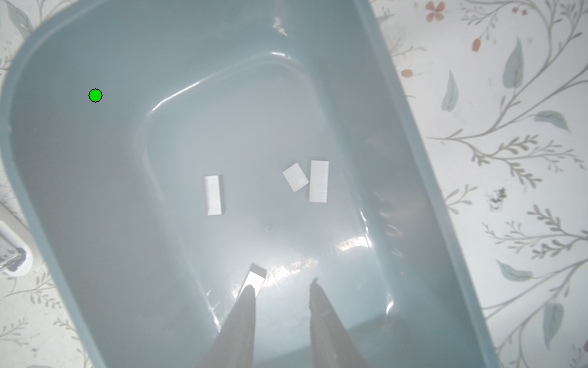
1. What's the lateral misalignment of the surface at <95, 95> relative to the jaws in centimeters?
left: 9.9
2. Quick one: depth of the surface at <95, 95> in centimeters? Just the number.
11.1
